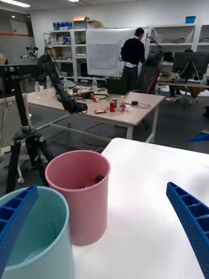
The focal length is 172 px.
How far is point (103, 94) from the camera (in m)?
2.430
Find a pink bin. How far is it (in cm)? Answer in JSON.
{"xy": [87, 209], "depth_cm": 40.7}
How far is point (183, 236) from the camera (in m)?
0.502
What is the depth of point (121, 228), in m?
0.528
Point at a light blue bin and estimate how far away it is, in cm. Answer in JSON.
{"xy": [39, 244], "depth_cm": 43.9}
